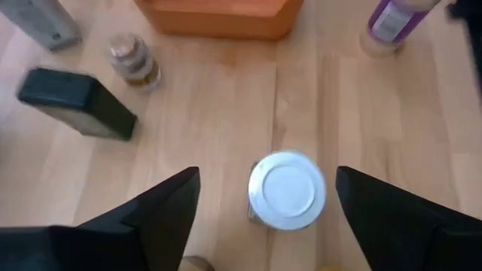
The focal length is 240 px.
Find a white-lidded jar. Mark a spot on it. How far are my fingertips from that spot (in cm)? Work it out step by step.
Where the fingertips would meet: at (265, 180), depth ≈ 11.0 cm
White-lidded jar: at (287, 187), depth ≈ 13.9 cm
Forward = object depth - fingertip depth = 13.9 - 11.0 = 2.9 cm
Right of the fingertips ≈ 1.5 cm
Down from the fingertips ≈ 0.9 cm
Total distance = √(forward² + right² + down²) = √(2.9² + 1.5² + 0.9²) = 3.4 cm
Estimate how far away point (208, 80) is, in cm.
27.9
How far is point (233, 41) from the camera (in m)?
0.29
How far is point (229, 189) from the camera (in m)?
0.24
